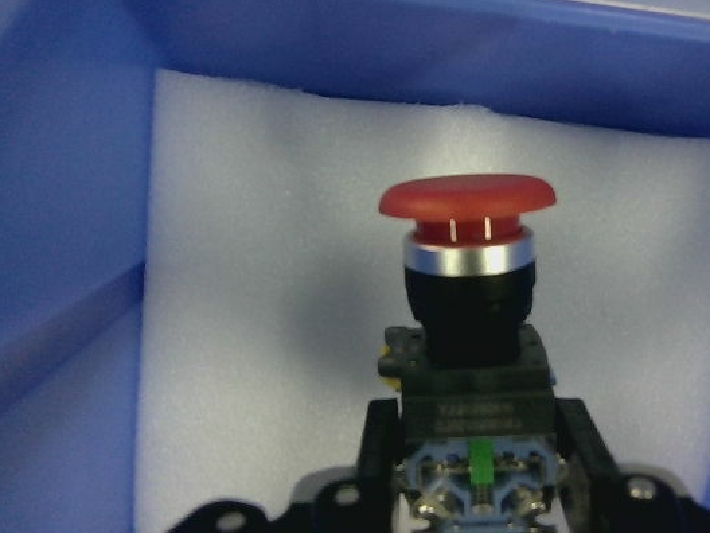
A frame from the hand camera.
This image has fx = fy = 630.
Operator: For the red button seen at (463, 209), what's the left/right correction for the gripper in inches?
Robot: Left: 0.2 inches
